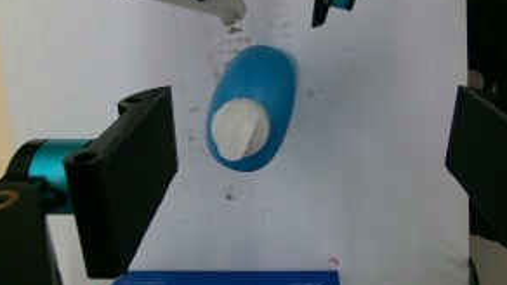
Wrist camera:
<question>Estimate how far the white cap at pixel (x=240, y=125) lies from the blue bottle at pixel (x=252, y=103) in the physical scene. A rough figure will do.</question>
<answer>16 mm</answer>
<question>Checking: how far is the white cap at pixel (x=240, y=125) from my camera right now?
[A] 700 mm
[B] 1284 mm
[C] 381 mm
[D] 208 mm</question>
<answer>[D]</answer>
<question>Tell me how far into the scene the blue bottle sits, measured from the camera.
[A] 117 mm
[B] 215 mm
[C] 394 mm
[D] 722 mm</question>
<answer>[B]</answer>
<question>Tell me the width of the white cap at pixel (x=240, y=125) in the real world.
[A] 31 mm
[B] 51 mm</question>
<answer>[A]</answer>
